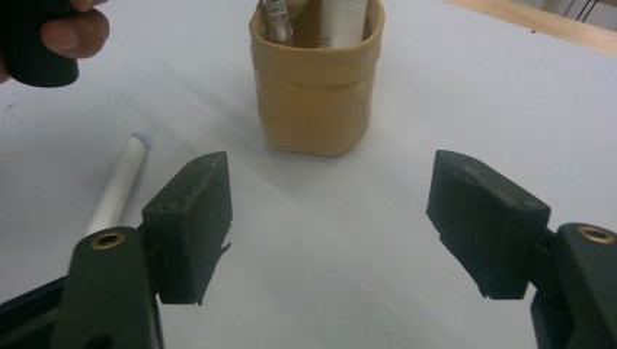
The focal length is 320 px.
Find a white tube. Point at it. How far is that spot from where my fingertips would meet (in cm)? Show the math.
Where the fingertips would meet: pixel (333, 192), depth: about 11.2 cm
White tube: pixel (345, 25), depth: about 16.4 cm
Ahead = object depth - fingertip depth = 16.4 - 11.2 = 5.2 cm
Right of the fingertips: about 1.1 cm
Down from the fingertips: about -8.4 cm
Distance = sqrt(ahead^2 + right^2 + down^2) = sqrt(5.2^2 + 1.1^2 + (-8.4)^2) = 9.9 cm
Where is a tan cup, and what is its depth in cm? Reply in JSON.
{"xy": [313, 82], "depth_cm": 14.8}
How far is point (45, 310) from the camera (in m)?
0.060
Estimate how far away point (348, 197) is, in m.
0.182
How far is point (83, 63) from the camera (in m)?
0.262
